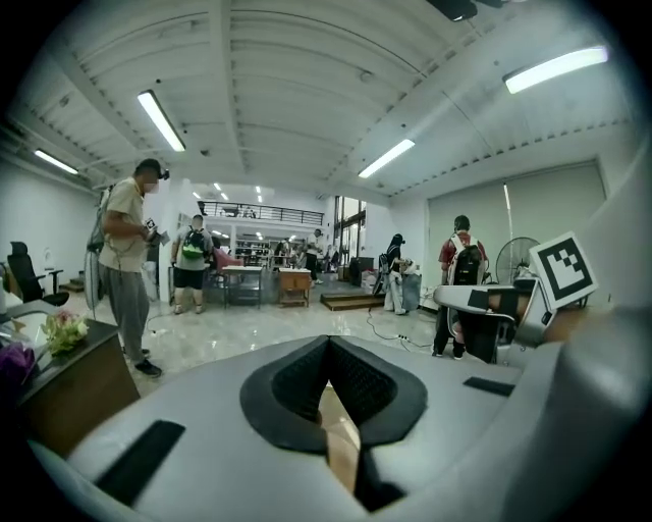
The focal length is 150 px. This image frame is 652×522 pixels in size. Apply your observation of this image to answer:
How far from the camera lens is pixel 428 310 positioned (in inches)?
112.60

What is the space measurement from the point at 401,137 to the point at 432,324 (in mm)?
2989

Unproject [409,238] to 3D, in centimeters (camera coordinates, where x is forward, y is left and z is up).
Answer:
(341.9, -199.4, 51.8)

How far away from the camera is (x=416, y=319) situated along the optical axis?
2.46 m

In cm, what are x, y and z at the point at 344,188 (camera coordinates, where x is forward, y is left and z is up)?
(350.8, -45.1, 173.5)

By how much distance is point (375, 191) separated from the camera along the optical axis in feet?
12.26

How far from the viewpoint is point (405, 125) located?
150.4 cm

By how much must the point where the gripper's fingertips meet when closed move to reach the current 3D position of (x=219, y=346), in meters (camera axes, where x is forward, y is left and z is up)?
(1.229, 1.165, -0.888)

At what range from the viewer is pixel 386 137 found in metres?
1.79

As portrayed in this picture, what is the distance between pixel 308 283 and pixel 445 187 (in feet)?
11.26

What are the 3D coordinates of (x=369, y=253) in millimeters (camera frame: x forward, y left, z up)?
(4547, -1305, 188)

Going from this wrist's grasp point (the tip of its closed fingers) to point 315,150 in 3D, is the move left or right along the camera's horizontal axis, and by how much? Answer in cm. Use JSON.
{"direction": "left", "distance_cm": 19.2}

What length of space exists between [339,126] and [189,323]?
3.42 m

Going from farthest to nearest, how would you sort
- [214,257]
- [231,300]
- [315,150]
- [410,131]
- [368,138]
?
[214,257] → [231,300] → [315,150] → [368,138] → [410,131]

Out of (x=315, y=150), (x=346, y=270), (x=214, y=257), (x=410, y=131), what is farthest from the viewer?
(x=346, y=270)

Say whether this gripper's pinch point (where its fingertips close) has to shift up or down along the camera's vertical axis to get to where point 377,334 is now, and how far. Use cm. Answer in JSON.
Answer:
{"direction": "down", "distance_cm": 99.4}

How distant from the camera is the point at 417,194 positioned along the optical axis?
3.15 meters

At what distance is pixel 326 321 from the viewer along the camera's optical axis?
7.762 feet

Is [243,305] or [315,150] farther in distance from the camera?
[243,305]

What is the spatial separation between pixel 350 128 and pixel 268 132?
1190 millimetres

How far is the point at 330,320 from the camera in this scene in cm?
242.1

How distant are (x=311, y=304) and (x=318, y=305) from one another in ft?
0.55

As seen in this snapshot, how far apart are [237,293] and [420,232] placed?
13.376 feet

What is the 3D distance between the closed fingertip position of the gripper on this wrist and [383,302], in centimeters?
354.6

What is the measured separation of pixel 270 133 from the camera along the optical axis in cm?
180.9

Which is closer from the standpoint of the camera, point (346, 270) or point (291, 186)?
point (291, 186)
